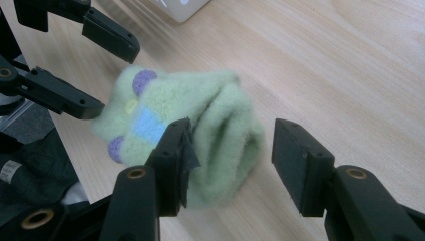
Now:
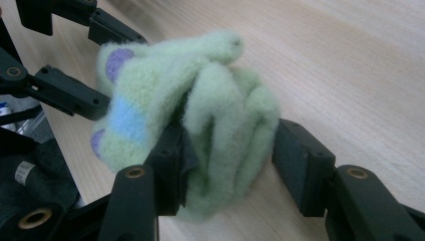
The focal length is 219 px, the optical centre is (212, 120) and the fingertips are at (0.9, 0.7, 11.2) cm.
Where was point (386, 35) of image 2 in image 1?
[339, 85]
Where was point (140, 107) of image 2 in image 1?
[160, 117]
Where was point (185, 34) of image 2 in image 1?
[188, 63]
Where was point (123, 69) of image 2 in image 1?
[149, 86]
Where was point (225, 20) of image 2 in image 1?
[221, 56]
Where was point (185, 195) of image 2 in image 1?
[186, 195]
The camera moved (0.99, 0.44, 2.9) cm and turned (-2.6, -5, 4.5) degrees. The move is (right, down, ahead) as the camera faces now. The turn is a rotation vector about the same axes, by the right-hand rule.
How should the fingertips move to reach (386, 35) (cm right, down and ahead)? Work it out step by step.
Match in image 1: (339, 85)
Lens distortion: small
With the camera's turn undone = (339, 85) rotated by (2.6, 5, -4.5) degrees = (364, 61)
Disparity in y = 61 - 35 = 26 px
Pixels from centre = 61 - 120 = -59 px
Depth = (focal length × move down - pixels from centre × move ahead) / disparity = (219 × 0.44 - (-59) × 2.9) / 26 = (96.36 - (-171.1)) / 26 = 267.46 / 26 = 10.3 cm
Right of the camera = (x - centre x) × depth / focal length = (386 - 212) × 10.3 / 219 = 8.2 cm
Down from the camera = (y - centre y) × depth / focal length = (35 - 120) × 10.3 / 219 = -4.0 cm
From the fingertips = (right, down, depth) - fingertips = (8.2, -4.0, 10.3) - (0.9, 0.7, 11.2) = (7.3, -4.7, -0.9) cm
Would closing now pinch that exact spot? no
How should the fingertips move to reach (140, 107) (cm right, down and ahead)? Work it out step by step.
Match in image 1: (160, 117)
Lens distortion: small
With the camera's turn undone = (160, 117) rotated by (2.6, 5, -4.5) degrees = (179, 110)
Disparity in x = 179 - 140 = 39 px
Pixels from centre = 179 - 212 = -33 px
Depth = (focal length × move right - pixels from centre × move ahead) / disparity = (219 × 0.99 - (-33) × 2.9) / 39 = (216.81 - (-95.7)) / 39 = 312.51 / 39 = 8.0 cm
Right of the camera = (x - centre x) × depth / focal length = (140 - 212) × 8.0 / 219 = -2.6 cm
Down from the camera = (y - centre y) × depth / focal length = (107 - 120) × 8.0 / 219 = -0.5 cm
From the fingertips = (right, down, depth) - fingertips = (-2.6, -0.5, 8.0) - (0.9, 0.7, 11.2) = (-3.5, -1.2, -3.2) cm
Would closing now pinch that exact spot? no
